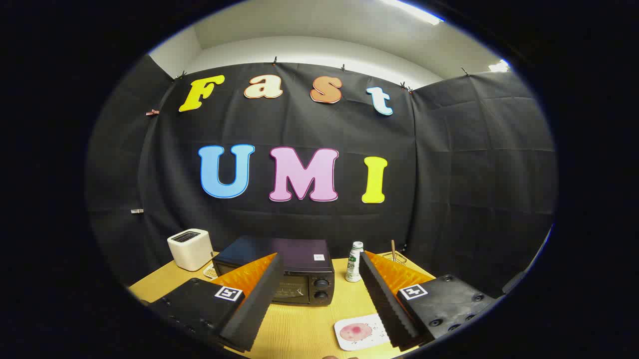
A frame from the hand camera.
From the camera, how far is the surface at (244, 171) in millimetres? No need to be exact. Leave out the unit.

776

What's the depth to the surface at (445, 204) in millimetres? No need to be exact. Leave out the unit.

837

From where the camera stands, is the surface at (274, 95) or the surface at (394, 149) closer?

surface at (274, 95)

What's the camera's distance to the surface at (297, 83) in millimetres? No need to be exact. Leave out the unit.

850

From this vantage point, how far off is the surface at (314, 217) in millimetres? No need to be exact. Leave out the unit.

859

